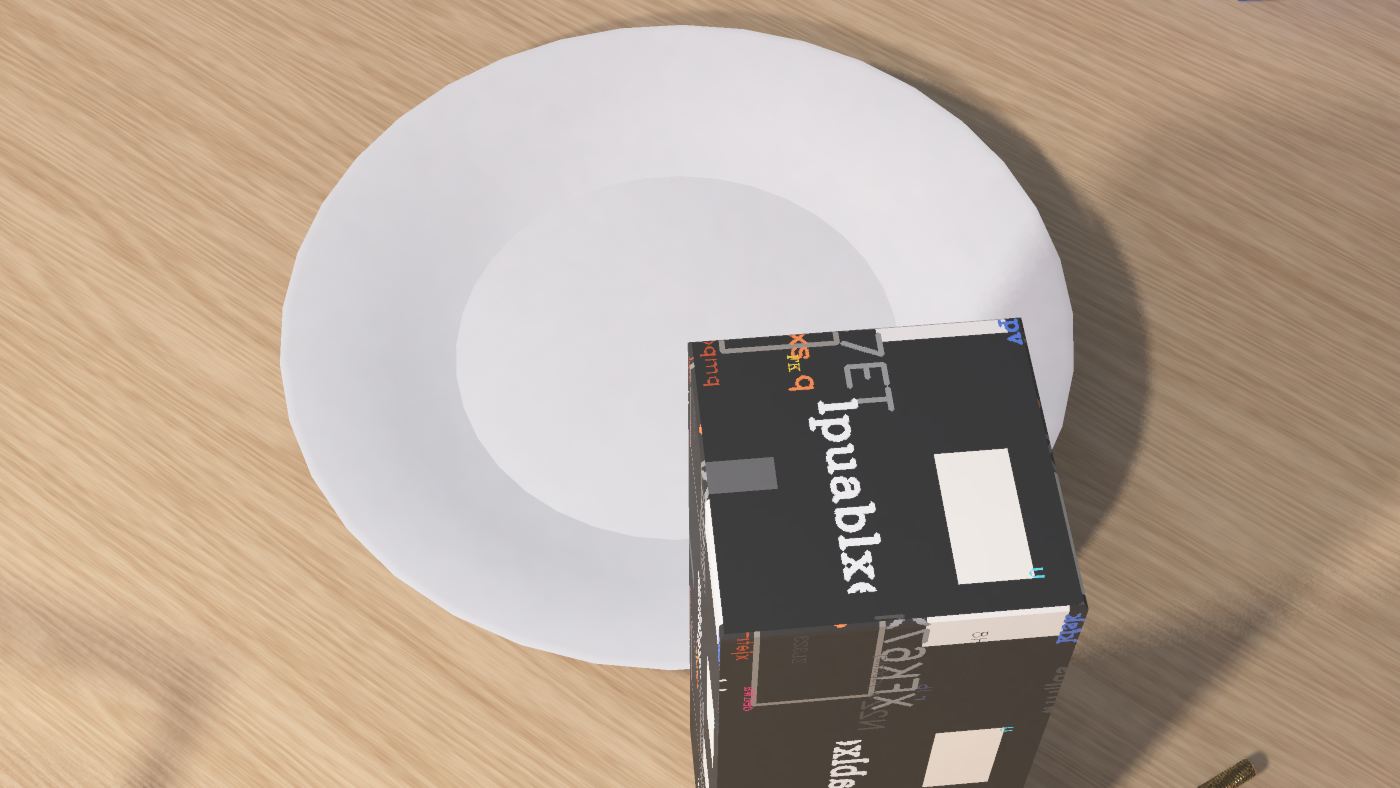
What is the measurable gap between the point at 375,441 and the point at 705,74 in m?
0.188

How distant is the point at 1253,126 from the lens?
0.703 meters

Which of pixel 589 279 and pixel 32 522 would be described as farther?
pixel 589 279

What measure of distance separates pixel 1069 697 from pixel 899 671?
0.684ft

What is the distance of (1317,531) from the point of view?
0.608 meters

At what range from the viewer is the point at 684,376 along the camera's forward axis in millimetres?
636

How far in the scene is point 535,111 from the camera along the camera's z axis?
0.685 metres

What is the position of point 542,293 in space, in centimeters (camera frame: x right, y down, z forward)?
(-5.4, -3.4, 65.5)

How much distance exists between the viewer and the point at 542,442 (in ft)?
2.037

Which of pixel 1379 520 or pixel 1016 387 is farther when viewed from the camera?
pixel 1379 520

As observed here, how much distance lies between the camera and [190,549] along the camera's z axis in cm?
60.3

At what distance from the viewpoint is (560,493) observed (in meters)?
0.610

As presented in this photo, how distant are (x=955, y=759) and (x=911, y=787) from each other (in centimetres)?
1.6

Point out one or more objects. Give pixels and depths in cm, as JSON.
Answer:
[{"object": "box", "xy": [874, 559], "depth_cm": 37.3}]

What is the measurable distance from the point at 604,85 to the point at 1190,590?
271 mm

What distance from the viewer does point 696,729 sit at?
0.517 m

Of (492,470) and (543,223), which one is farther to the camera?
(543,223)

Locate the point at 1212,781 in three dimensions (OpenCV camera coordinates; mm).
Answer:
(148, 112, 553)
